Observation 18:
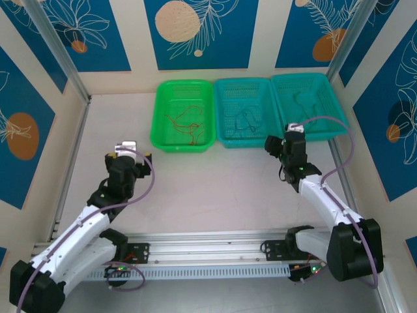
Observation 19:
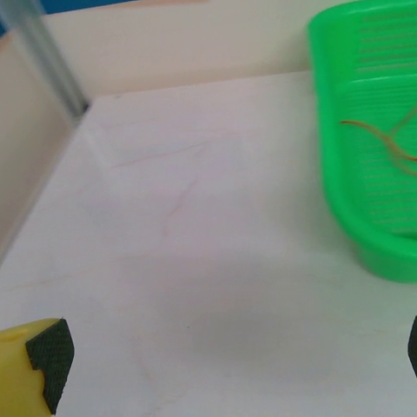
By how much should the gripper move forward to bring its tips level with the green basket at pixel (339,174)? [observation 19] 16.0 centimetres
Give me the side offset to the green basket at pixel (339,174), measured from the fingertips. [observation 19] Right 7.1 centimetres
